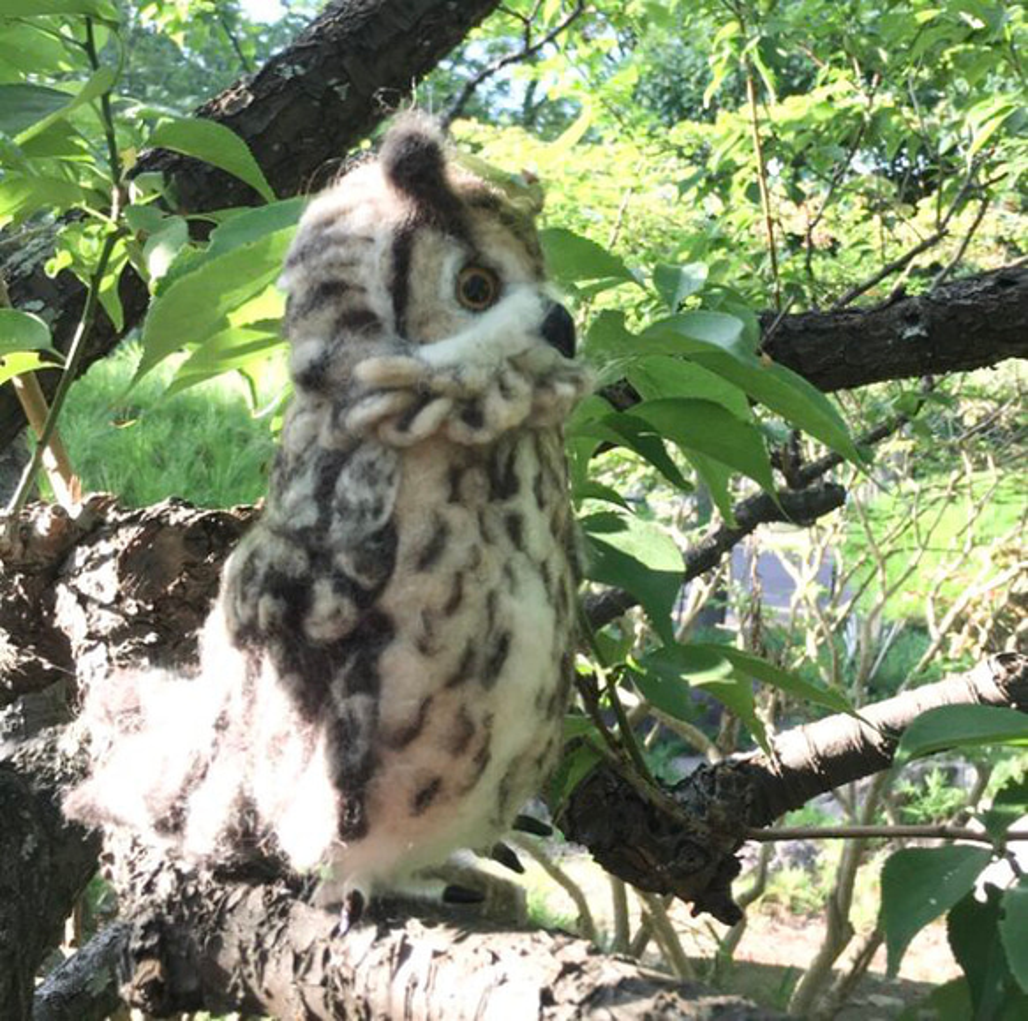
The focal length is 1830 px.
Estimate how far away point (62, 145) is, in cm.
53.8
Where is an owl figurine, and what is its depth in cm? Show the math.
Location: (379, 554)
Edge pixels: (295, 866), (480, 178)
Apparent size = sqrt((480 - 295)**2 + (866 - 178)**2) = 712 px
Actual size ~ 18.0 cm
Distance = focal length * actual size / apparent size = 1830 * 18.0 / 712 = 46.3 cm
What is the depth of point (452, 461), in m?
0.458
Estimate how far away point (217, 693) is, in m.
0.497
